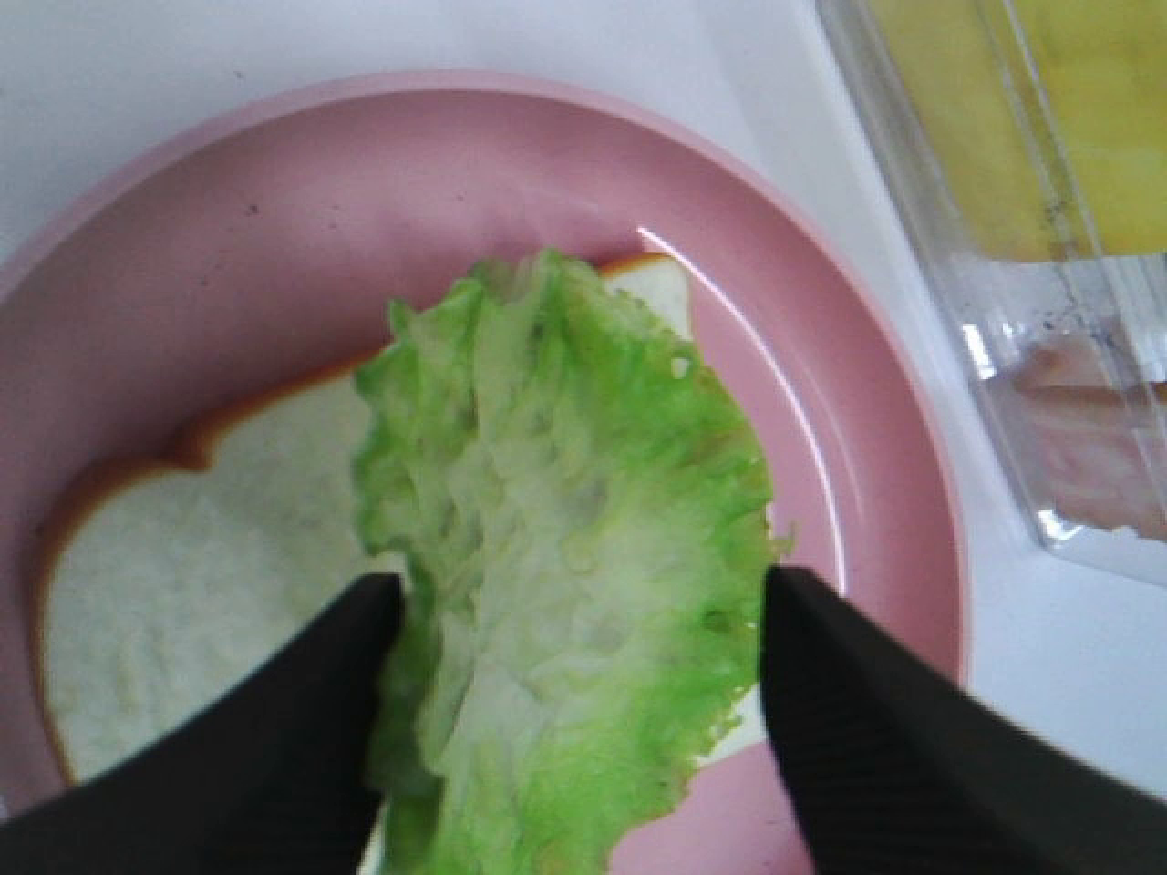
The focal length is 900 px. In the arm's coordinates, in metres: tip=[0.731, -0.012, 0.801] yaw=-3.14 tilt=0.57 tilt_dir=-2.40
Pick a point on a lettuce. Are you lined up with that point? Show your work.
Lettuce: at (566, 478)
Where the gripper would land: (435, 559)
Gap right in the picture ≈ 0.014 m
Gap up in the picture ≈ 0.018 m
Picture right, in the arm's axes = (cos(yaw), sin(yaw)) = (cos(-3.14), sin(-3.14)) = (-1.000, -0.002)
Picture up, in the arm's axes = (-sin(yaw), cos(yaw)) = (0.002, -1.000)
Move = gap right * picture right + gap up * picture up = 0.014 * (-1.000, -0.002) + 0.018 * (0.002, -1.000) = (-0.014, -0.018) m
Goal = tip + move = (0.731, -0.012) + (-0.014, -0.018) = (0.717, -0.030) m
Distance to move = sqrt((-0.014)^2 + (-0.018)^2) = 0.023 m
Lined up (within 0.02 m)? 0.023 >= 0.02, so no
